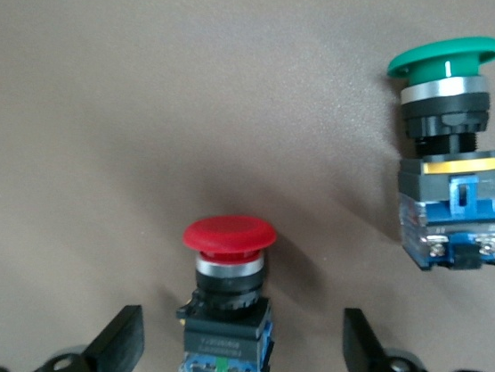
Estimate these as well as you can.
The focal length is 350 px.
the red button at 230,239 long side = 37 mm
sensor-to-red button at 230,239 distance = 135 mm
Euclidean distance the green button at 458,56 to the red button at 230,239 = 104 mm
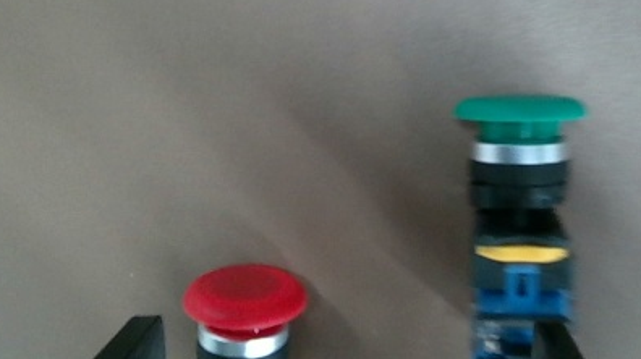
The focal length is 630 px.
sensor-to-red button distance = 194 mm
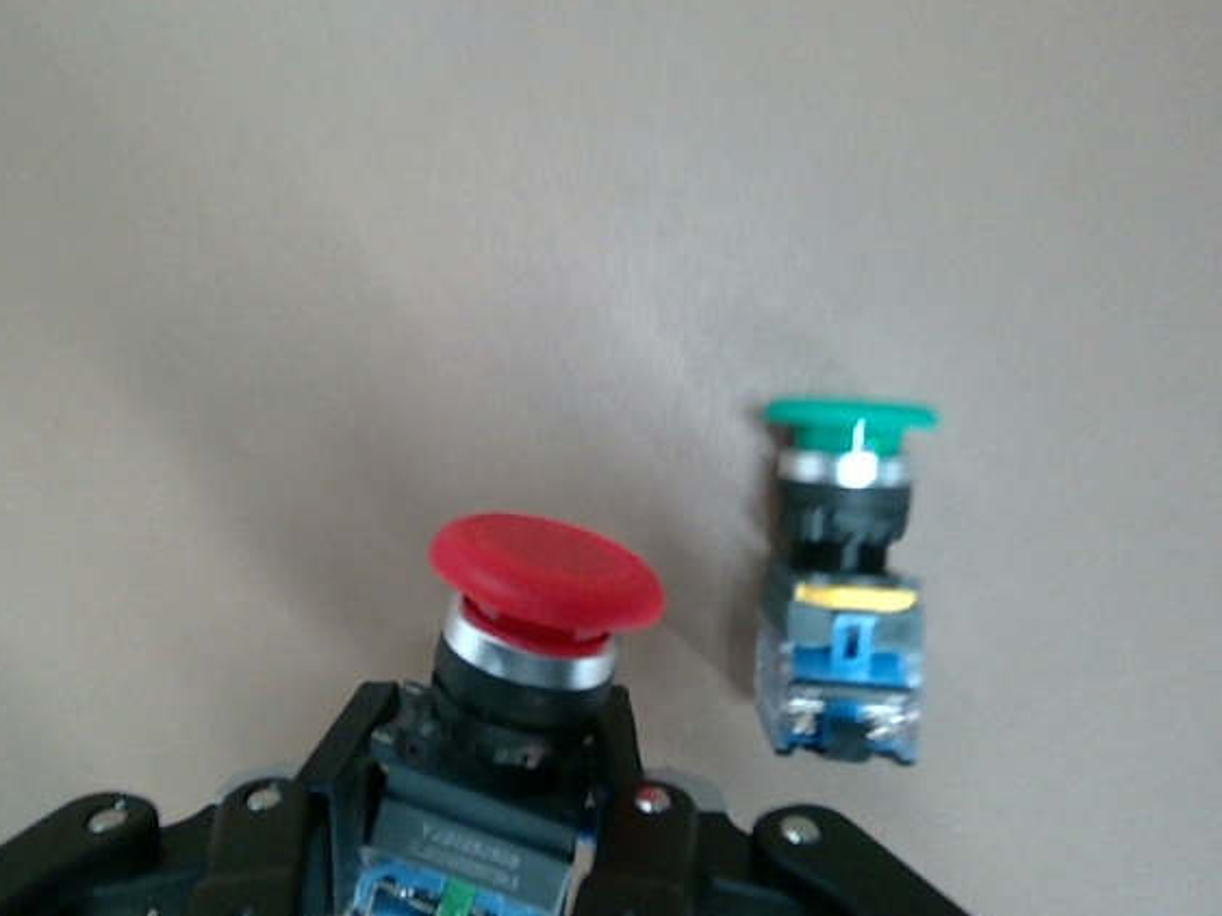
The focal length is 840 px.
sensor-to-red button distance = 131 mm
